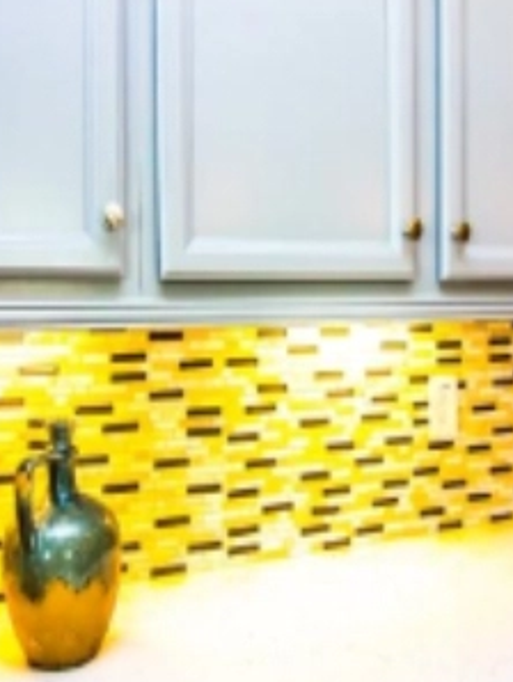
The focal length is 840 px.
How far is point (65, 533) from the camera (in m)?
1.04
